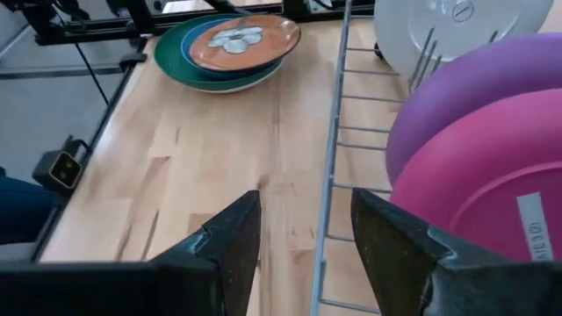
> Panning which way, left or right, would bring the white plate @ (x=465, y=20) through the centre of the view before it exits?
Right
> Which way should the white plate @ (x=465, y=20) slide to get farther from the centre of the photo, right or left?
Right
